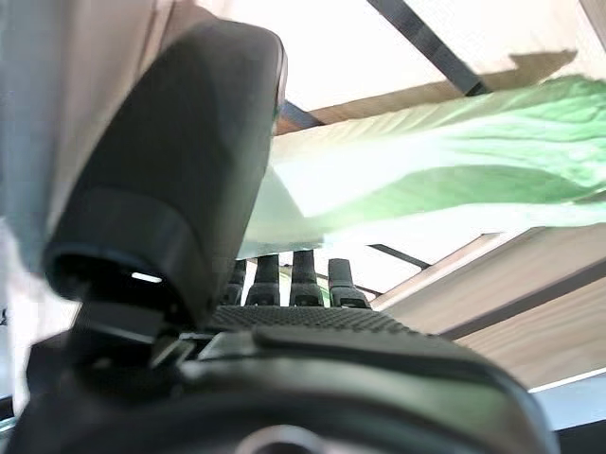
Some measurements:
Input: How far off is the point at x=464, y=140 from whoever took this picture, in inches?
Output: 6.8 in
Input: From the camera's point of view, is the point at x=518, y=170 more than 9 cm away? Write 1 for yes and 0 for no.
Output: 1
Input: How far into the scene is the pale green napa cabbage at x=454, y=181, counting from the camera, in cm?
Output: 18.0 cm
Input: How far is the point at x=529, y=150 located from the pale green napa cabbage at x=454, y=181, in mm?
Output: 44 mm
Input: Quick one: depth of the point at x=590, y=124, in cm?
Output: 16.2 cm
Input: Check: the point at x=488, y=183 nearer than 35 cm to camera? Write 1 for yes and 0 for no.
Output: 1
